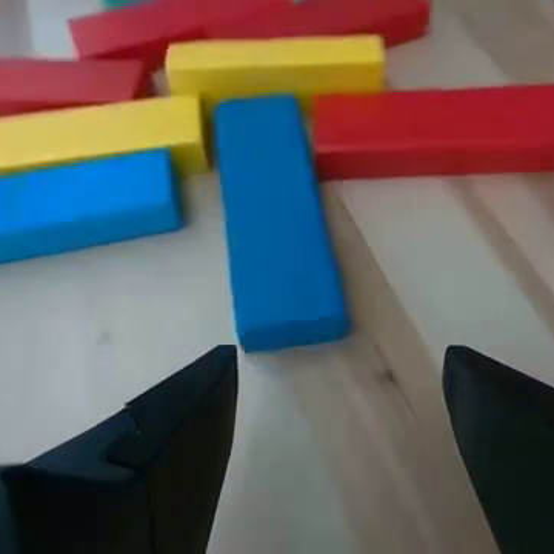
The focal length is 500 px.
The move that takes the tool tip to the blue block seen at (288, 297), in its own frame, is 13 mm left, 7 mm up and 23 mm forward.
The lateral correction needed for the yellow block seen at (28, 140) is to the left.
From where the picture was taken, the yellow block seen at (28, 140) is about 159 mm away.
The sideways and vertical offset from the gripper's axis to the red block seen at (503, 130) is 56 mm right and 47 mm up.
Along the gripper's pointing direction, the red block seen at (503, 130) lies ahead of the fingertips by 72 mm.
